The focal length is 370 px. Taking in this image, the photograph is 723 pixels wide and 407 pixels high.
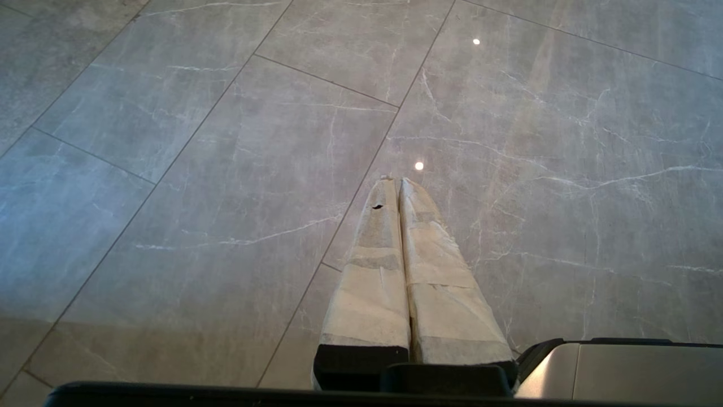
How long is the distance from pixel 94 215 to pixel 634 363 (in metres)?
0.98

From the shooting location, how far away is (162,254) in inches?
29.60

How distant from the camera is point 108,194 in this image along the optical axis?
31.64 inches

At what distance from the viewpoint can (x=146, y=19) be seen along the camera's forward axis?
1.01 m

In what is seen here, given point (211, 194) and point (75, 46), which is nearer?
point (211, 194)

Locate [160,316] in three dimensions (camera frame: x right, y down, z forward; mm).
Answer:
(-394, 205, 706)

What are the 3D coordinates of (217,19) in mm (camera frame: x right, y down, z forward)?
(-404, -528, 1006)

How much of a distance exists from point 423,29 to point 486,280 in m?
0.69

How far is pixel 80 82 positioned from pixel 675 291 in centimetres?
143.7

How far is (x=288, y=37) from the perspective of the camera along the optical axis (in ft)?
3.21

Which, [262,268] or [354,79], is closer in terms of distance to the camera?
[262,268]

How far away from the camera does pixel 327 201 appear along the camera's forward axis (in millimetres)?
796

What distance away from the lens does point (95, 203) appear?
0.80m

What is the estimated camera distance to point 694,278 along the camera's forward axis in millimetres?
733

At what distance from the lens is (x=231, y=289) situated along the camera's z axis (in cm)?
72.4

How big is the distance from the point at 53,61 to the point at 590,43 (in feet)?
4.65

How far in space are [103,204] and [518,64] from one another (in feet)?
3.43

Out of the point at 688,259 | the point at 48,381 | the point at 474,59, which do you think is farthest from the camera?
the point at 474,59

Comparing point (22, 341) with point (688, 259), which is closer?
point (22, 341)

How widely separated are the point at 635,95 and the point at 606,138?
165 mm

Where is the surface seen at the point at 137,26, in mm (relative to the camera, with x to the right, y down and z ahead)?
(-622, -505, 997)

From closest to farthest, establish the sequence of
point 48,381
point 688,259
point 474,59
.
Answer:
1. point 48,381
2. point 688,259
3. point 474,59

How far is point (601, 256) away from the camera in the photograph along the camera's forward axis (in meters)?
0.75
